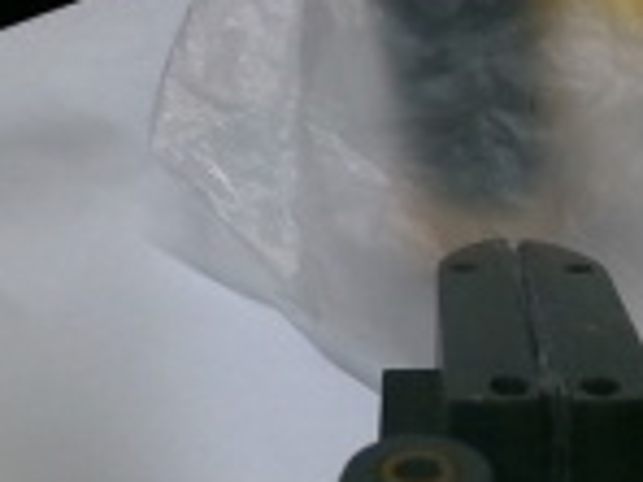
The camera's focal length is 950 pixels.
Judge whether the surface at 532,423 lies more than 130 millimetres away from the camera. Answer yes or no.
no
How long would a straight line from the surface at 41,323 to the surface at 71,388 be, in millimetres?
About 43 millimetres apart.
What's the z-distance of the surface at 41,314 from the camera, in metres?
I'd say 0.34 metres.
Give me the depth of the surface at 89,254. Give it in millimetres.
Roughly 364 millimetres from the viewpoint.
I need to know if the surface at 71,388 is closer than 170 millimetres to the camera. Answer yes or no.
no
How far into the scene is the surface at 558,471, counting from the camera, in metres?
It's roughly 0.08 metres from the lens.
